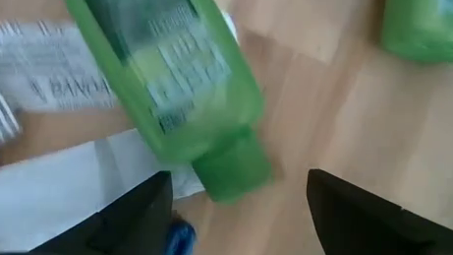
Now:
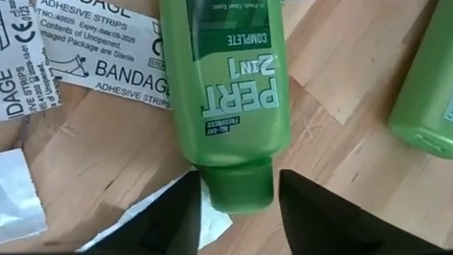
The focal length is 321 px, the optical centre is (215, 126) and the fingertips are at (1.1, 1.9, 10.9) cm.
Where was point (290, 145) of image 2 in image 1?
[271, 102]
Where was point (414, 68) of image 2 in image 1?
out of view
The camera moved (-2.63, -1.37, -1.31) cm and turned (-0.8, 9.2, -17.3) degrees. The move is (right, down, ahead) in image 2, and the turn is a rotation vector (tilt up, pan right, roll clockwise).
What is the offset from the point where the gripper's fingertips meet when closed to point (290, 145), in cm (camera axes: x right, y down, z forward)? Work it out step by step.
Match in image 1: (271, 102)
Lens distortion: small
Corrected for the turn = (271, 102) rotated by (0.8, -9.2, 17.3) degrees = (225, 108)
Disparity in x = 225 - 290 = -65 px
Pixels from centre = 225 - 215 = 10 px
Depth = (focal length * move right - pixels from centre * move ahead) / disparity = (321 * (-2.63) - 10 * (-1.31)) / (-65) = (-844.23 - (-13.1)) / (-65) = -831.13 / (-65) = 12.8 cm
Right of the camera = (x - centre x) * depth / focal length = (290 - 215) * 12.8 / 321 = 3.0 cm
Down from the camera = (y - centre y) * depth / focal length = (145 - 126) * 12.8 / 321 = 0.8 cm
Offset = (right, down, depth) - fingertips = (3.0, 0.8, 12.8) - (1.1, 1.9, 10.9) = (1.9, -1.1, 1.9) cm
Between the fingers? no
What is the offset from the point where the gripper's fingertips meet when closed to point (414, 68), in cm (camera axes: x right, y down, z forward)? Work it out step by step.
Match in image 1: out of view, so can't triangulate
Estimated depth ~ 13.7 cm
Right of the camera = (x - centre x) * depth / focal length = (414 - 215) * 13.7 / 321 = 8.5 cm
Down from the camera = (y - centre y) * depth / focal length = (68 - 126) * 13.7 / 321 = -2.5 cm
Offset = (right, down, depth) - fingertips = (8.5, -2.5, 13.7) - (1.1, 1.9, 10.9) = (7.4, -4.4, 2.8) cm
Between the fingers? no
